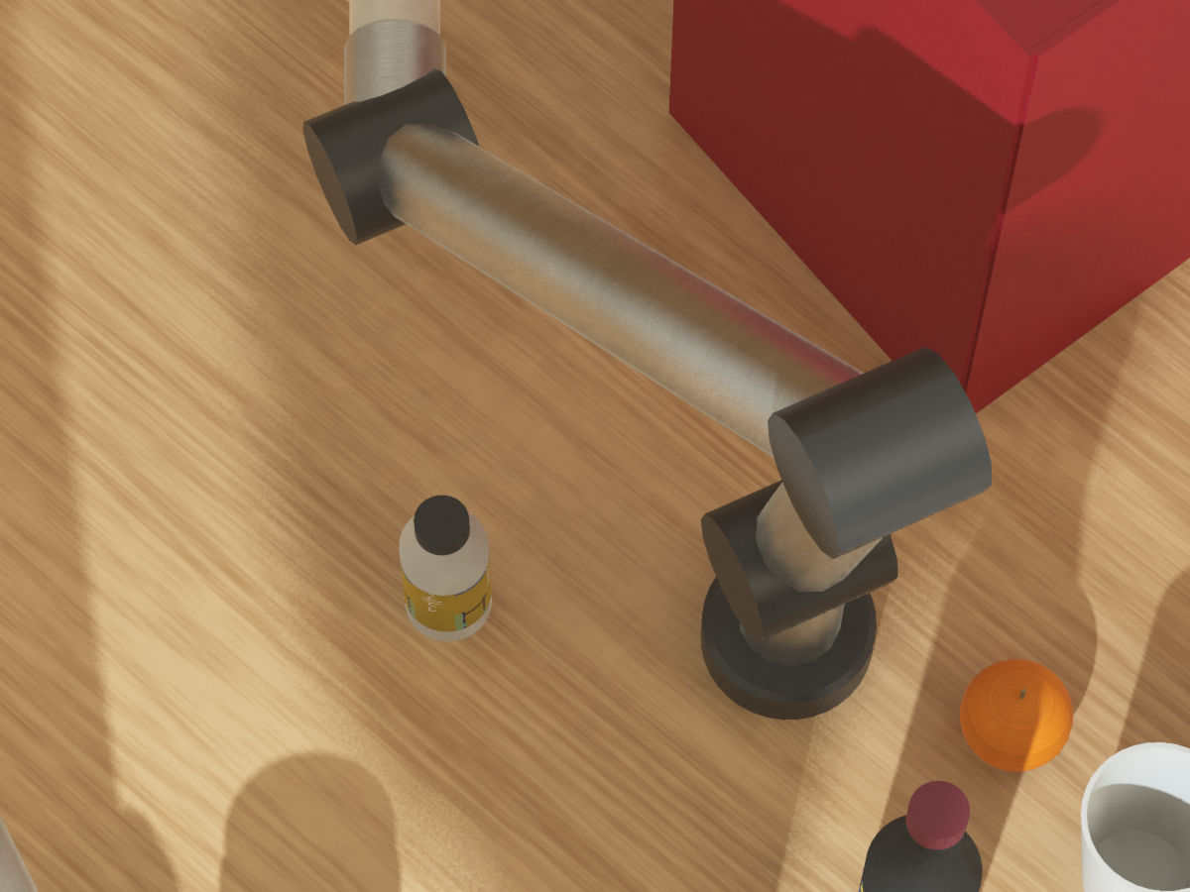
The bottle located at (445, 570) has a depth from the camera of 6.7 feet.
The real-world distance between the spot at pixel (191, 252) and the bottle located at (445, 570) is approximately 1.0 feet.
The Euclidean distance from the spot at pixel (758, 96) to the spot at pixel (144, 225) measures 1.2 feet.
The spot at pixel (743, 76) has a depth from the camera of 7.0 feet.
